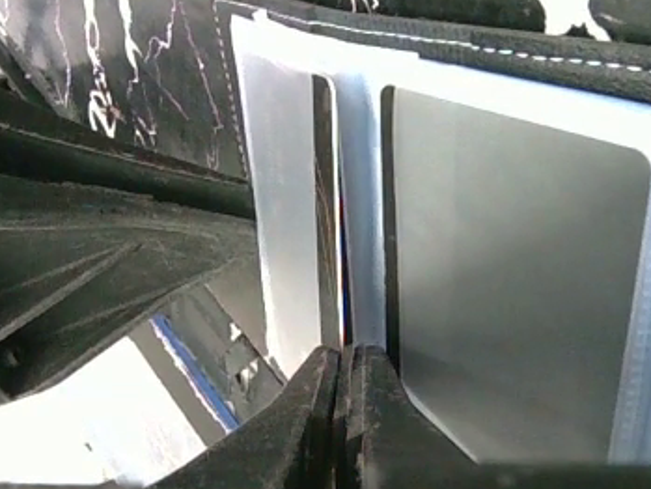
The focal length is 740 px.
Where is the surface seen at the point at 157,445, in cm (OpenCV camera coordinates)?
(-11.2, 13.4, 49.4)

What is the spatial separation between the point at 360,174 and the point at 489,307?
39mm

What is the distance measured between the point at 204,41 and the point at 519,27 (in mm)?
117

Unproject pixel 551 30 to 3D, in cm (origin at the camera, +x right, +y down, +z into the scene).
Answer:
(3.5, -3.3, 11.3)

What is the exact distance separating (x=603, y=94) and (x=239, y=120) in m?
0.122

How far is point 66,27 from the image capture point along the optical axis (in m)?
0.312

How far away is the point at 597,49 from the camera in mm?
104

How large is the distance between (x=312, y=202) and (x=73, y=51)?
0.194 metres

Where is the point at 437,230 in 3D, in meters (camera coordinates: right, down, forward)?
(0.021, -0.003, 0.139)

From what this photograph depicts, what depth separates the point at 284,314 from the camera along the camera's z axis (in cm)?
20.2

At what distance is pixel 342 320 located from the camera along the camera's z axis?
16.9 centimetres

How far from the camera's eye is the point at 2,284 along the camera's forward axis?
0.185 metres

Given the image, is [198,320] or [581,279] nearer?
[581,279]

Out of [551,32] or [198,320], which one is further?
[198,320]

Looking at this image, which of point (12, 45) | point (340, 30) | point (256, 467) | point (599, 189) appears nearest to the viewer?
point (256, 467)

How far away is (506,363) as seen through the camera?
0.134m

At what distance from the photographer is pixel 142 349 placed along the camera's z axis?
1.355 ft

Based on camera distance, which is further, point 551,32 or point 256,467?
point 551,32

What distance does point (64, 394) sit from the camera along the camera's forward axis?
31.56 inches

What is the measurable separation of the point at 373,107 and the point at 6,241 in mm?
95

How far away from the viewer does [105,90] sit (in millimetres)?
300

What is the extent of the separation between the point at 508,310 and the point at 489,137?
0.031 meters

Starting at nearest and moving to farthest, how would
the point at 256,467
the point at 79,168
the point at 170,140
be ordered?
the point at 256,467 → the point at 79,168 → the point at 170,140
